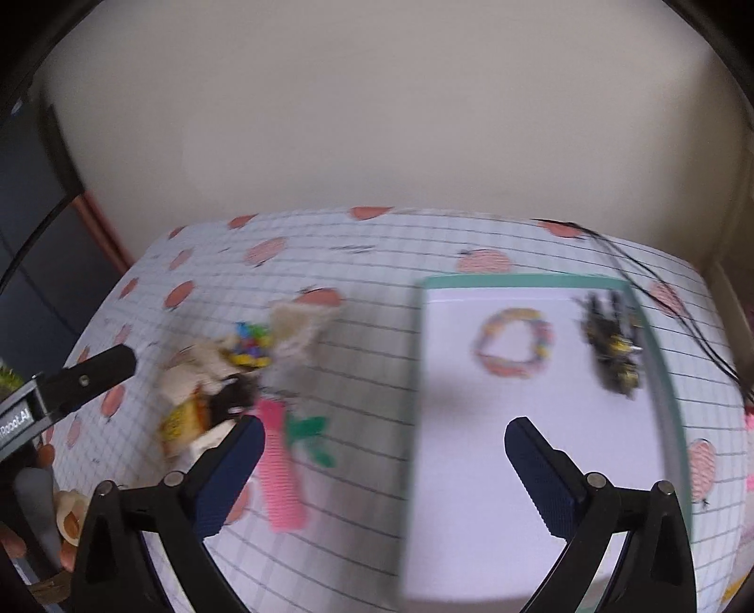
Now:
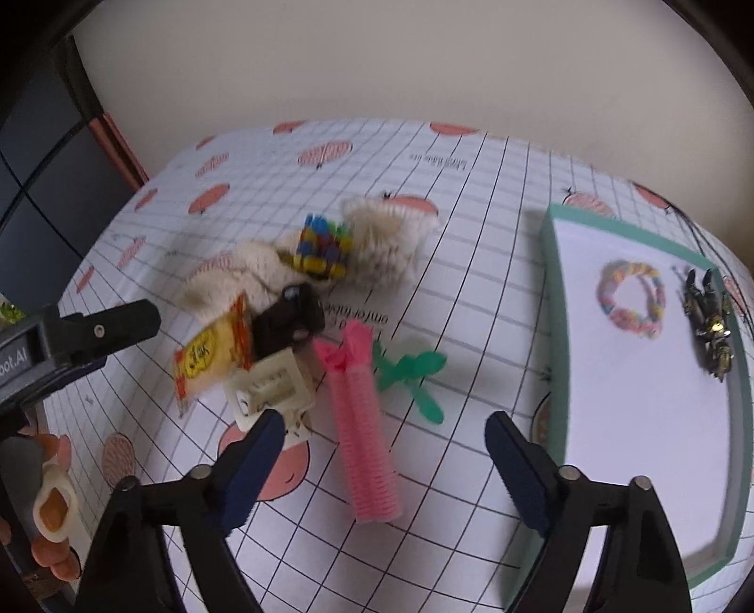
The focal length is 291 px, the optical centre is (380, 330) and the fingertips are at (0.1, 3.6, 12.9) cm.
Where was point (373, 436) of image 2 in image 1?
[283, 478]
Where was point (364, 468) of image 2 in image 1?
[278, 498]
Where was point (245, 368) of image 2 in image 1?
[203, 434]
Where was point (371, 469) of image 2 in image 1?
[282, 499]
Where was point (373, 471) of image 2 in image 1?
[283, 500]
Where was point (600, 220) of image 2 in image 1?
[482, 279]
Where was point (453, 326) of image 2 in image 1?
[342, 395]
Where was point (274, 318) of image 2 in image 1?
[221, 399]
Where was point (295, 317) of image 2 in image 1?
[233, 398]
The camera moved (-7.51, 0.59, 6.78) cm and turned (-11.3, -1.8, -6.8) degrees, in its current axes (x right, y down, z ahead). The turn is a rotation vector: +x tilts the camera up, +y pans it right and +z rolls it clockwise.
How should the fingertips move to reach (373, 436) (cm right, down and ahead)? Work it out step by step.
Same point in image 1: (283, 478)
Lens distortion: too large to triangulate
Depth by eye ≈ 13.6 cm
Right of the camera ≈ -0.4 cm
Down from the camera ≈ 5.2 cm
Offset = (right, down, depth) - fingertips = (-0.4, 5.2, 13.6) - (0.1, 3.6, 12.9) = (-0.5, 1.6, 0.7) cm
Between the fingers? maybe
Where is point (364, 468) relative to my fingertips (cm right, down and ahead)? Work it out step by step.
Same point in image 1: (278, 498)
Lens distortion: too large to triangulate
Depth by eye ≈ 13.0 cm
Right of the camera ≈ -0.8 cm
Down from the camera ≈ 6.7 cm
Offset = (right, down, depth) - fingertips = (-0.8, 6.7, 13.0) - (0.1, 3.6, 12.9) = (-0.9, 3.1, 0.1) cm
Between the fingers? no
